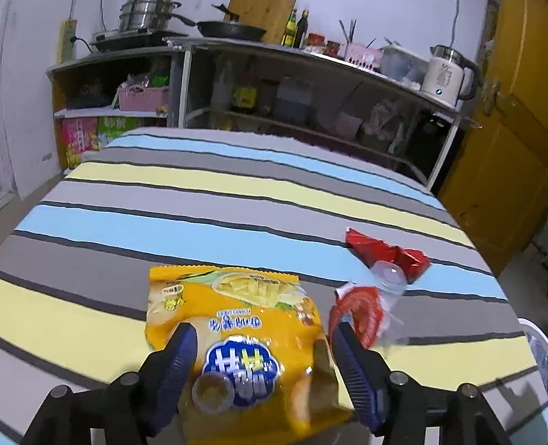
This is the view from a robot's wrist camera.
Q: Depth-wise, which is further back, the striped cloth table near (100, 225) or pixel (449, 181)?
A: pixel (449, 181)
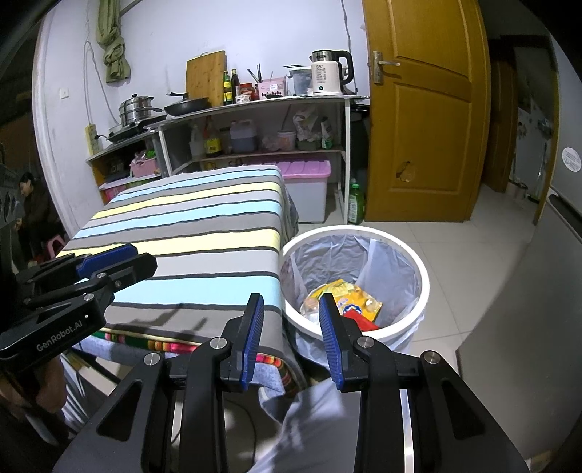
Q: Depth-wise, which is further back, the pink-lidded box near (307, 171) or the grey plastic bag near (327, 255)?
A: pink-lidded box
